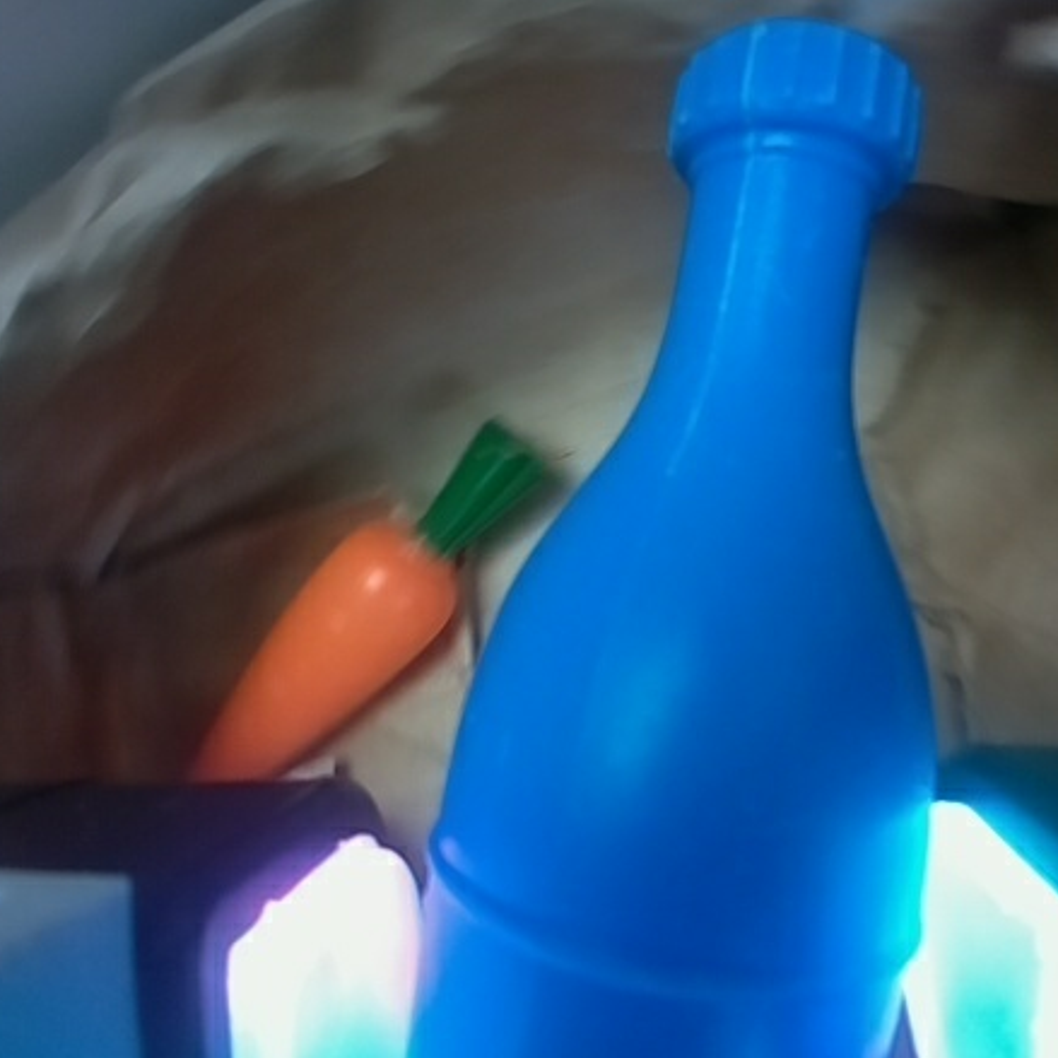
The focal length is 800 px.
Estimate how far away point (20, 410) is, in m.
0.109
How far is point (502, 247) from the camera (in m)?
0.168
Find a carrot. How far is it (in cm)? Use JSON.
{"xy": [381, 596], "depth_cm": 17.2}
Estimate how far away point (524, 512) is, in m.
0.190
